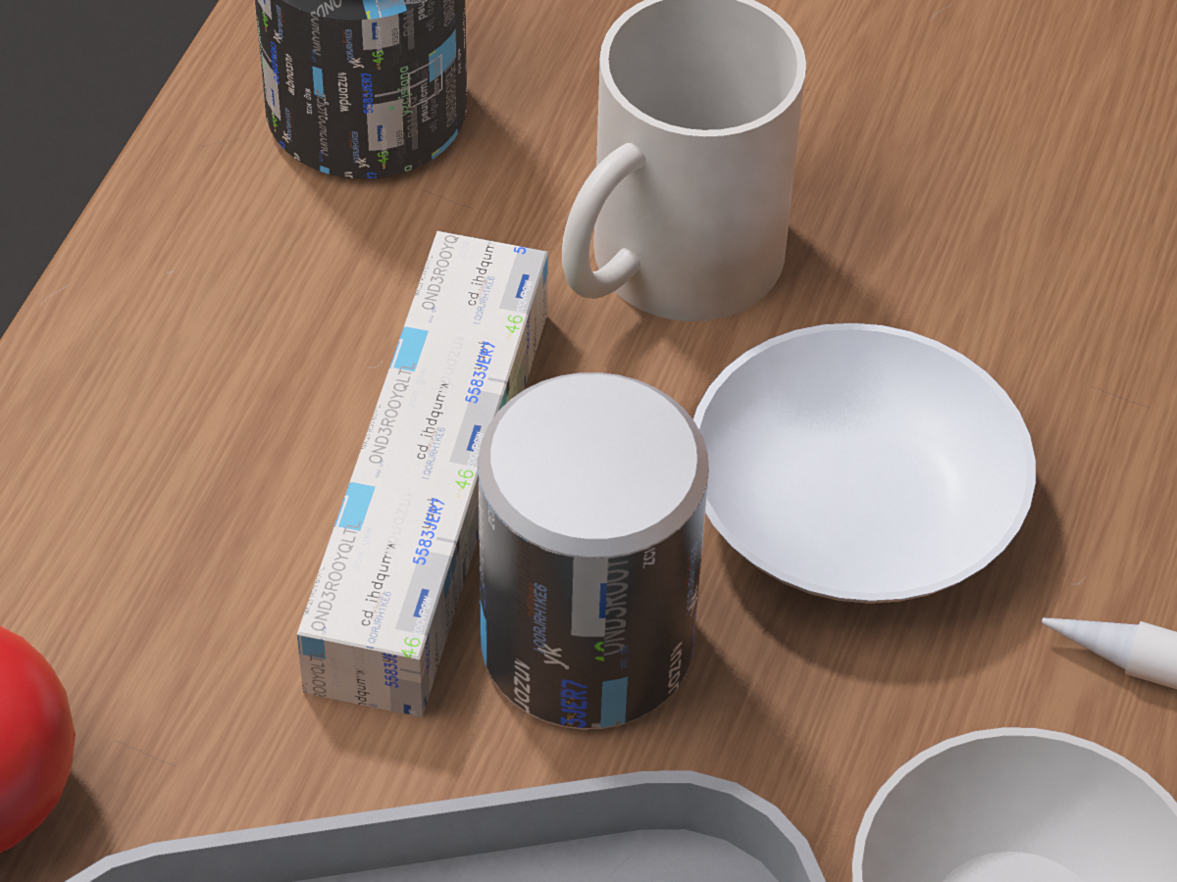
**What's the range from the camera to the mug at (685, 186) (mm)?**
1066 millimeters.

**Do you think the can at (590, 548) or the bowl at (864, 463) is closer to the camera?**
The can.

**How far is the bowl at (864, 463) to the can at (590, 548) (mm)?**
184 millimeters.

